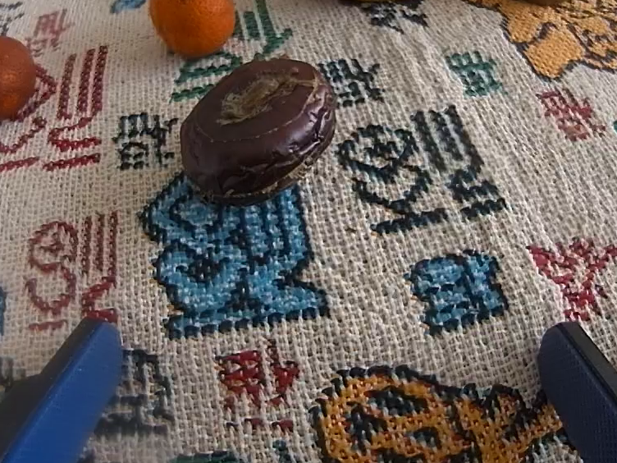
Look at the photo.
Estimate the dark round fruit at (x=265, y=122)'s real width, not how big it looks in the image. Answer in a sentence.
The width across the dark round fruit at (x=265, y=122) works out to 1.6 in.
